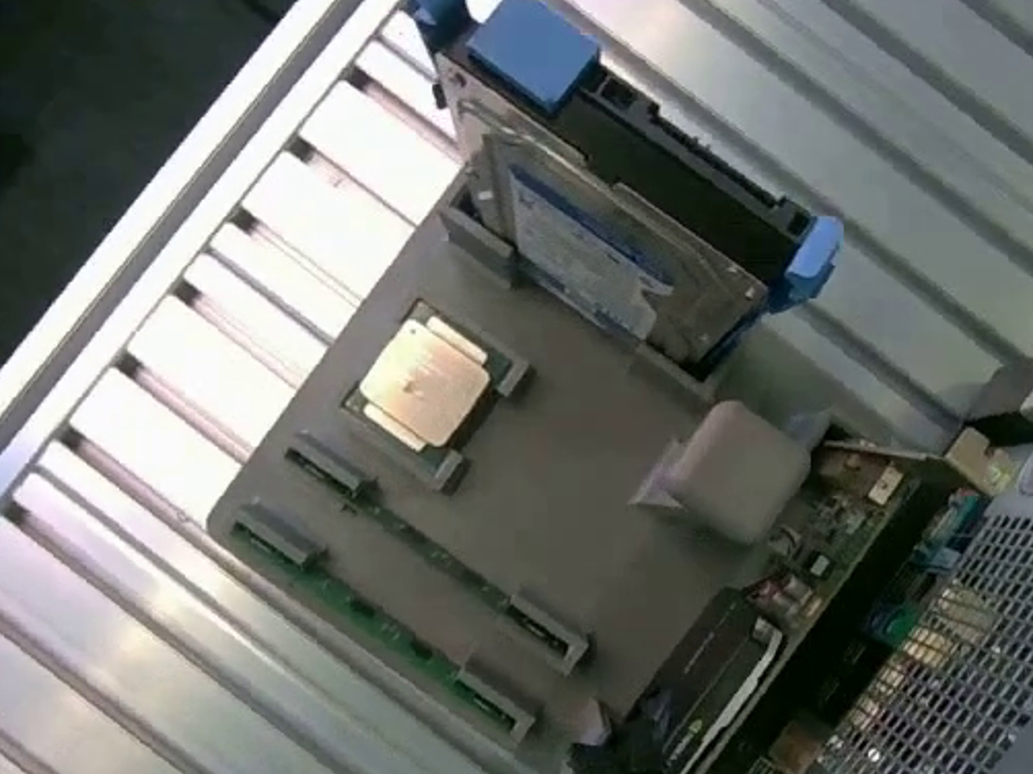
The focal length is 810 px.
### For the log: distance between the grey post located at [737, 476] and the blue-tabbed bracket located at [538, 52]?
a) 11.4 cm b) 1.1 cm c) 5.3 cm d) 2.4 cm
a)

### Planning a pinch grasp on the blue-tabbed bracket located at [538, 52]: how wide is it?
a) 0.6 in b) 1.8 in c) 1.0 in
c)

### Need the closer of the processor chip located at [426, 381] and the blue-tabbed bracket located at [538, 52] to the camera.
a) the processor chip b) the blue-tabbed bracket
b)

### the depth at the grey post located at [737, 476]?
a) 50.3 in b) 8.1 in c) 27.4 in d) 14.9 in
b)

